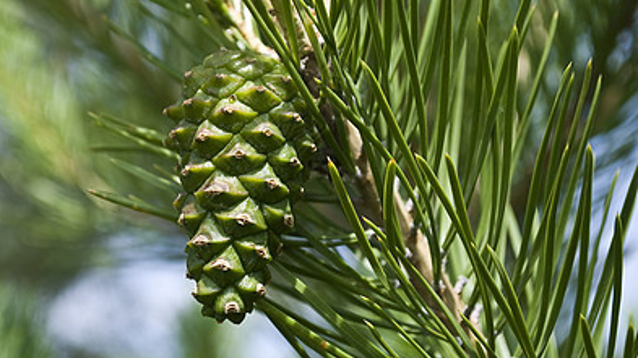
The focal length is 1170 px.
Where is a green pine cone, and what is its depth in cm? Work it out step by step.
Location: (237, 174)
Endpoints: (231, 319), (247, 54)
Span in the image = √((247 − 231)² + (319 − 54)²) = 265 px
Real span ≈ 4.8 cm
Distance from the camera = focal length × real span ÷ span in the image = 1170 × 4.8 ÷ 265 = 21.2 cm
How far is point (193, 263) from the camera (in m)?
0.21
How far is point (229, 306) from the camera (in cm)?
20.4
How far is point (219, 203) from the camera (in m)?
0.21
